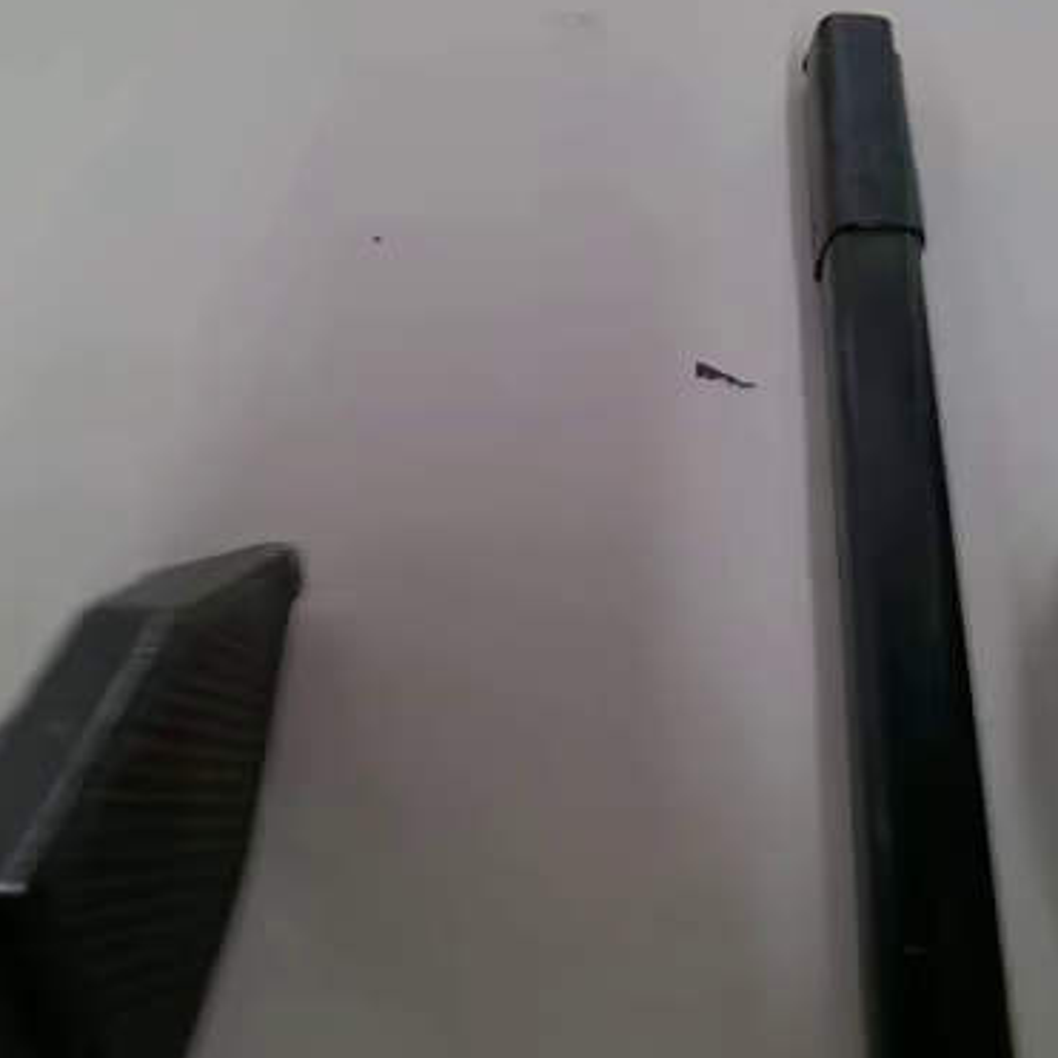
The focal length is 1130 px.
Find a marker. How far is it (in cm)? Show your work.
Location: (896, 677)
Endpoints: (841, 620), (960, 607)
Apparent span = sqrt((960 - 841)**2 + (620 - 607)**2) = 120 px
Physical span ~ 1.0 cm
Distance from the camera = focal length * physical span / apparent span = 1130 * 1.0 / 120 = 9.4 cm
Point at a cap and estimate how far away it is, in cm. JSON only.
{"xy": [859, 121], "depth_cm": 12.3}
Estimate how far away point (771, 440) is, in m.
0.116
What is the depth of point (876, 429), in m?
0.107
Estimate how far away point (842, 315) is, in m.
0.114
